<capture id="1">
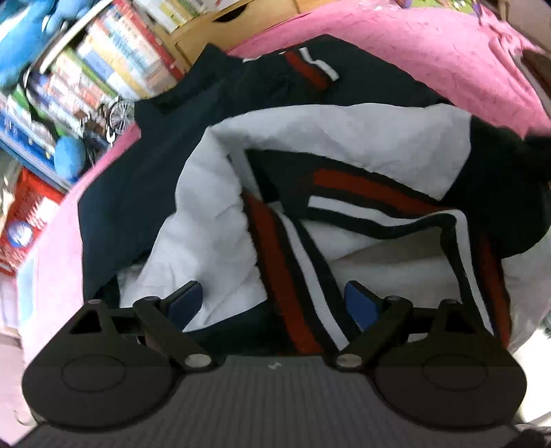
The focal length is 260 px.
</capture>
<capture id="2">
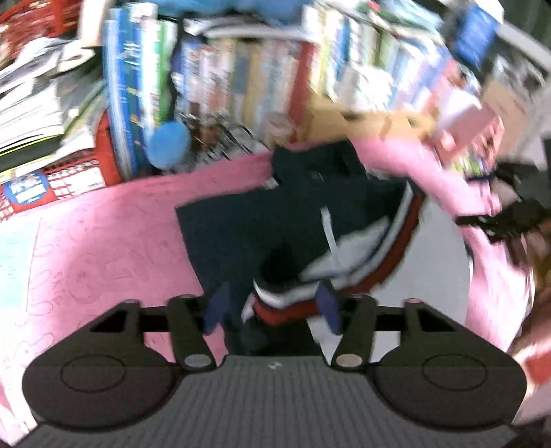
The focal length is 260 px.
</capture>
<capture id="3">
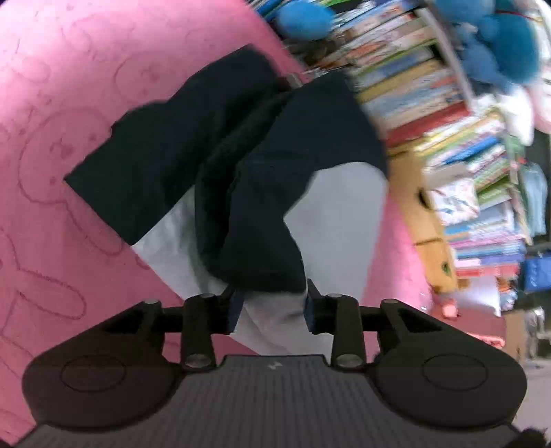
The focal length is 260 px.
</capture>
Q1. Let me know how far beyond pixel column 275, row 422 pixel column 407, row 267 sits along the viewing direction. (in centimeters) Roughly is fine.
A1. 40

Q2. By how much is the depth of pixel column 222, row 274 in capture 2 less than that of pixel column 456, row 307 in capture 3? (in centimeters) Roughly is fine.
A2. 27

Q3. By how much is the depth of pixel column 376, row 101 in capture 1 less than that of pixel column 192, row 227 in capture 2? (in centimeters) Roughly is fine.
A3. 6

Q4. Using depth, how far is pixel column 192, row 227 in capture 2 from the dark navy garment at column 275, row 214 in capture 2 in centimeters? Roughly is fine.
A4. 10

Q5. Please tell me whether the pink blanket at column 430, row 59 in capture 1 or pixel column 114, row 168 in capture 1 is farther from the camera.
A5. pixel column 114, row 168 in capture 1

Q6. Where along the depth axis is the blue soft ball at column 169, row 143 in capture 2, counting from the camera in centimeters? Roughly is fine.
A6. 32

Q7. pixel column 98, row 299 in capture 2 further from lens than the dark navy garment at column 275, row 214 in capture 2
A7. No.

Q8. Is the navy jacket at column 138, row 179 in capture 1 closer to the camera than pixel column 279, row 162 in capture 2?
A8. Yes.

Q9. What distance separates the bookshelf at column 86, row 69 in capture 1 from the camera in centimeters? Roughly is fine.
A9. 29

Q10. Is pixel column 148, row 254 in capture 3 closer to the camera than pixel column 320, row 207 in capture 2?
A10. Yes.

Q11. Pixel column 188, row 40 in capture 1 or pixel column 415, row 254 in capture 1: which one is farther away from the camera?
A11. pixel column 188, row 40 in capture 1

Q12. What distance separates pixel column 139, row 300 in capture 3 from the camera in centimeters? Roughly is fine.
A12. 13

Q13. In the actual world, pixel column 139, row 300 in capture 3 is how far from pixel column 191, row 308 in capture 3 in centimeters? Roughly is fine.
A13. 6

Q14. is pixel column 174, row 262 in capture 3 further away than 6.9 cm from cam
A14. Yes.

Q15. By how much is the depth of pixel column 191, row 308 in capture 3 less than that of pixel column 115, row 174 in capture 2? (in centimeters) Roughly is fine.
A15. 23

